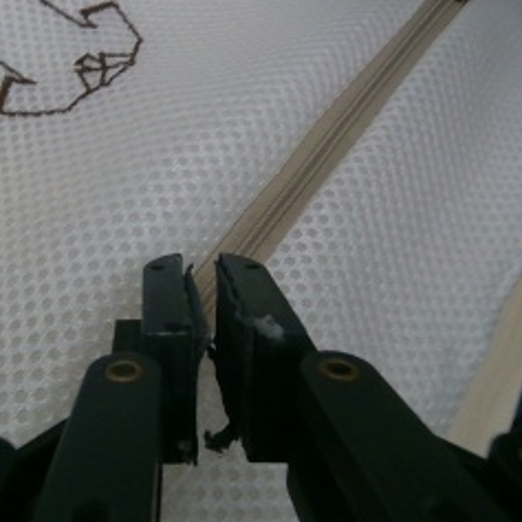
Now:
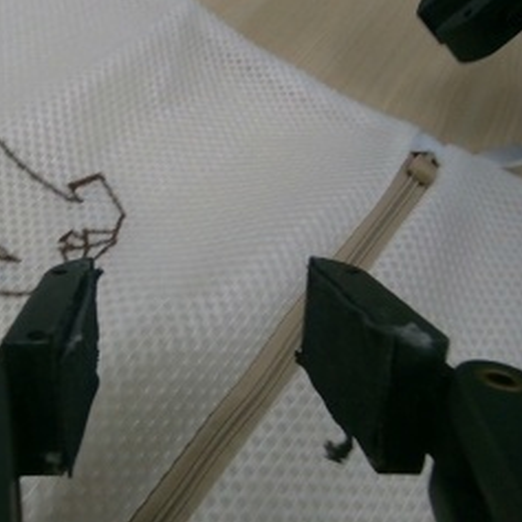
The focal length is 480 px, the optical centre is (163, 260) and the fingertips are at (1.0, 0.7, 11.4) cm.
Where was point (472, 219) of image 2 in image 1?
[505, 40]
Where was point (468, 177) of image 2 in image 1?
[504, 0]
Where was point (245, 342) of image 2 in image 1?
[260, 174]
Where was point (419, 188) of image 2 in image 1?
[455, 5]
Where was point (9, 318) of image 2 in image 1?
[30, 137]
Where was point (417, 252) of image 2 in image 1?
[442, 78]
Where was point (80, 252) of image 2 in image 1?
[98, 73]
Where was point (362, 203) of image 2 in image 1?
[389, 23]
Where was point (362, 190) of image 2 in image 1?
[390, 8]
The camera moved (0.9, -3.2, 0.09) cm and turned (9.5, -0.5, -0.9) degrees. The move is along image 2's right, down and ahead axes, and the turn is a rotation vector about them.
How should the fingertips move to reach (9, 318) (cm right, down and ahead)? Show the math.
Same point in image 1: (30, 137)
Lens distortion: small
With the camera's turn undone = (30, 137) rotated by (-9.5, 0.5, 0.9) degrees = (39, 217)
Disparity in y = 217 - 318 = -101 px
Pixels from centre = 217 - 260 = -43 px
Depth = (focal length * move down - pixels from centre * move ahead) / disparity = (480 * (-3.2) - (-43) * 0.09) / (-101) = (-1536 - (-3.87)) / (-101) = -1532.13 / (-101) = 15.2 cm
Right of the camera = (x - centre x) * depth / focal length = (9 - 163) * 15.2 / 480 = -4.9 cm
Down from the camera = (y - centre y) * depth / focal length = (318 - 260) * 15.2 / 480 = 1.8 cm
Offset = (right, down, depth) - fingertips = (-4.9, 1.8, 15.2) - (1.0, 0.7, 11.4) = (-5.9, 1.1, 3.8) cm
Would closing now pinch that exact spot? no
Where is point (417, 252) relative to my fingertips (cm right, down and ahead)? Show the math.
Same point in image 1: (442, 78)
Lens distortion: small
With the camera's turn undone = (442, 78) rotated by (-9.5, 0.5, 0.9) degrees = (437, 168)
Disparity in y = 168 - 252 = -84 px
Pixels from centre = 168 - 260 = -92 px
Depth = (focal length * move down - pixels from centre * move ahead) / disparity = (480 * (-3.2) - (-92) * 0.09) / (-84) = (-1536 - (-8.28)) / (-84) = -1527.72 / (-84) = 18.2 cm
Right of the camera = (x - centre x) * depth / focal length = (417 - 163) * 18.2 / 480 = 9.6 cm
Down from the camera = (y - centre y) * depth / focal length = (252 - 260) * 18.2 / 480 = -0.3 cm
Offset = (right, down, depth) - fingertips = (9.6, -0.3, 18.2) - (1.0, 0.7, 11.4) = (8.6, -1.0, 6.8) cm
Would closing now pinch that exact spot? no
